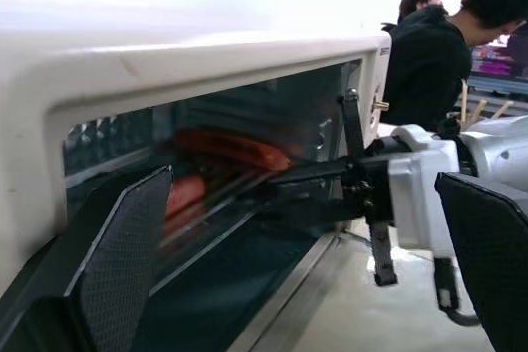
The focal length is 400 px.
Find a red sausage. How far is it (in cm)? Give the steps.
Location: (227, 145)
Endpoints: (230, 158), (236, 135)
Size in the image = √((236 - 230)² + (158 - 135)²) = 24 px
Real size ≈ 2.2 cm
Depth = focal length · real size / size in the image = 400 · 2.2 / 24 = 36.7 cm
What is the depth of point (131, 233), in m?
0.076
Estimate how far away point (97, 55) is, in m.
0.085
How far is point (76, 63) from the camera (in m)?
0.082
